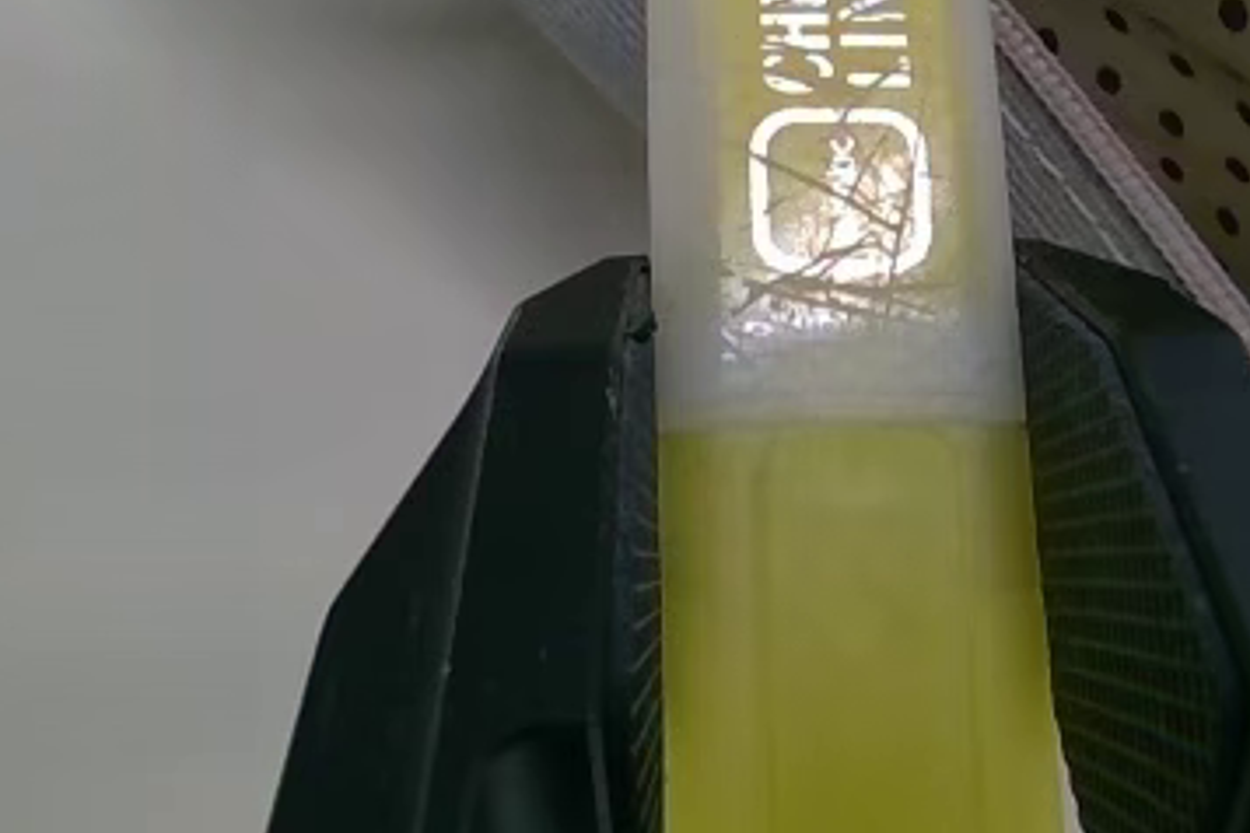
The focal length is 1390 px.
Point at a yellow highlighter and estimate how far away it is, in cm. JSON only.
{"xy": [866, 827], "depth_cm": 8.3}
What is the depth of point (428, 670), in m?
0.061
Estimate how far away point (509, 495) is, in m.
0.069
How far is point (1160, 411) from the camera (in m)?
0.070
